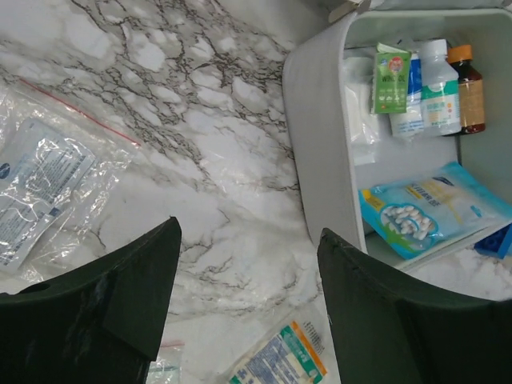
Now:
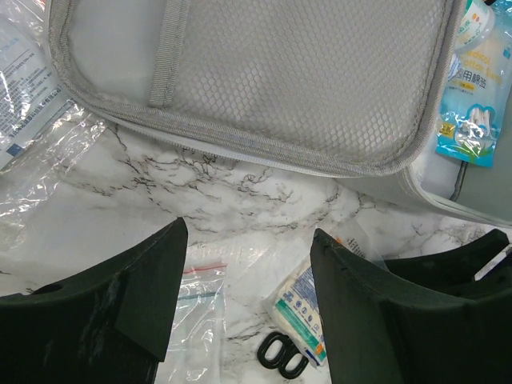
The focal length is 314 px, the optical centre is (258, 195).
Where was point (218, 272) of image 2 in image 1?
[177, 349]
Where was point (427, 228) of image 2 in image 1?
hidden
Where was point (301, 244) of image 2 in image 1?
[257, 325]
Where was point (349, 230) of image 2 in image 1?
[306, 314]
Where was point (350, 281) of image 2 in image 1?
on the gripper
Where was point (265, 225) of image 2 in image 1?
[223, 308]
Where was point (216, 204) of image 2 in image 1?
[179, 291]
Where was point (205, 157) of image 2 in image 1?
hidden
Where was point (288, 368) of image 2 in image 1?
out of view
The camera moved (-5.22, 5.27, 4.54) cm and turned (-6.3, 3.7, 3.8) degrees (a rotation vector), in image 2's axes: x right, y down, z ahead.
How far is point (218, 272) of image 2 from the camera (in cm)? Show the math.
Same point in image 1: (177, 349)
Lens distortion: small
Corrected for the turn = (177, 349) rotated by (6.3, -3.7, -3.8) degrees = (168, 316)
Shift in x = 168 - 218 = -50 px
Pixels from centre = 168 - 258 = -90 px
Depth = (focal length * move right - pixels from centre * move ahead) / shift = (314 * (-5.22) - (-90) * 4.54) / (-50) = (-1639.08 - (-408.6)) / (-50) = -1230.48 / (-50) = 24.6 cm
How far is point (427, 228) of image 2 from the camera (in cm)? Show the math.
Same point in image 1: hidden, so can't triangulate
Depth ≈ 37.6 cm
